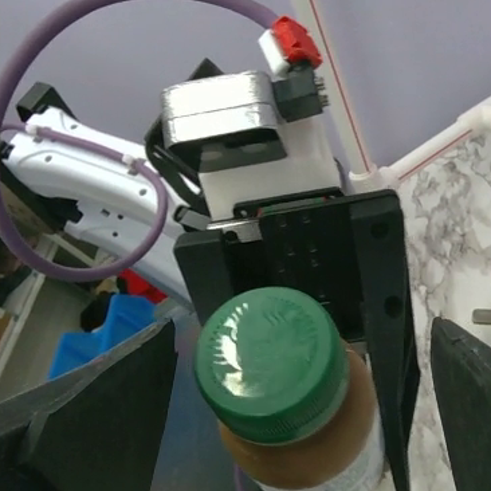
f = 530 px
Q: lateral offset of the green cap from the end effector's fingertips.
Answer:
It's 7 mm to the left.
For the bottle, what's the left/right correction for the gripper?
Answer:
Probably 2 mm to the left.
